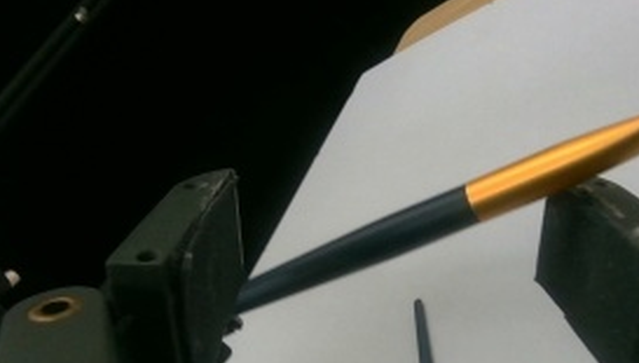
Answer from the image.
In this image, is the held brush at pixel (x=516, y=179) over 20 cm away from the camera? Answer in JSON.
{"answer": false}
